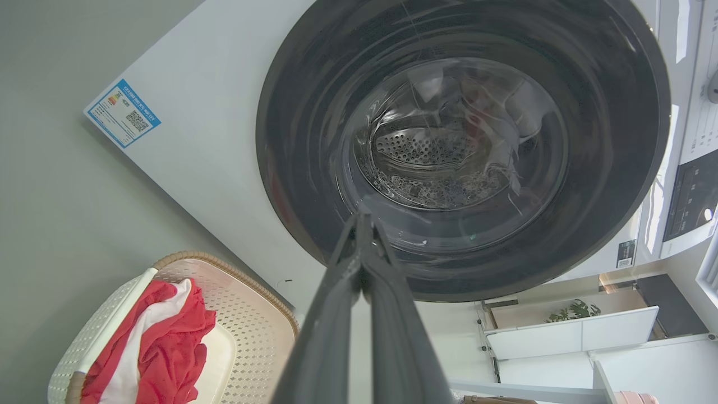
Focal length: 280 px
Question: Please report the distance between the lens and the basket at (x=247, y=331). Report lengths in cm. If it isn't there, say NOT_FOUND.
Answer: Roughly 51.8 cm

